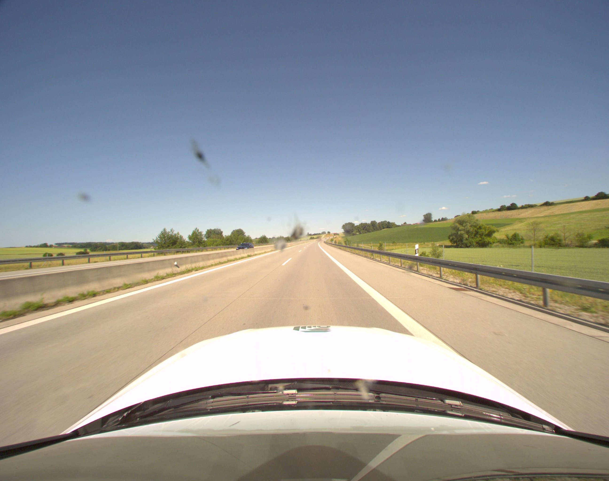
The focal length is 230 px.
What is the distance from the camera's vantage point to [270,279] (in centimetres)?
924

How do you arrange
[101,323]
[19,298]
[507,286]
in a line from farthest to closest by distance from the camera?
1. [507,286]
2. [19,298]
3. [101,323]

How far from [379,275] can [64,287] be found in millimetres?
10293

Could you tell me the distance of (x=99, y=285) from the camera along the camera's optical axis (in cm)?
708

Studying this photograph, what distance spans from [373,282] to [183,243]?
1641 inches

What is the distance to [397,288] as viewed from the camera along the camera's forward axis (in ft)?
23.4

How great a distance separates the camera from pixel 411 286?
740 centimetres

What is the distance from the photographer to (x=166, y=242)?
37626 millimetres

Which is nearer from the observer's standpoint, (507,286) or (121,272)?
(507,286)

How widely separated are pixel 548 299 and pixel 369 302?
444 cm

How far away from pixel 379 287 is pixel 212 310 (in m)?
4.92

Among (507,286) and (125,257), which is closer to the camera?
(507,286)

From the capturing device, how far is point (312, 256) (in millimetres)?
22879

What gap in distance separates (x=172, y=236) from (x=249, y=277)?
116 ft

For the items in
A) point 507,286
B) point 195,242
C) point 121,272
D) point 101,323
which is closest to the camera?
point 101,323

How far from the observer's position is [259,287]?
7593mm

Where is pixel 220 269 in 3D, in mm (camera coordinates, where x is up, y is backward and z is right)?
(-1669, -12891, -4971)

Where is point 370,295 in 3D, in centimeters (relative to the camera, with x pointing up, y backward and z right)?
(-153, -634, 172)

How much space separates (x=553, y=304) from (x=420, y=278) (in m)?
3.97

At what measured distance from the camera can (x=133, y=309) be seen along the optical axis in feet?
16.8

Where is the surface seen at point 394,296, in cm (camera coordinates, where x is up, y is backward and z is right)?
(-152, -609, 230)

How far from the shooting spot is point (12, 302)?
5.05m

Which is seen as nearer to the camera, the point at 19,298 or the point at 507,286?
the point at 19,298
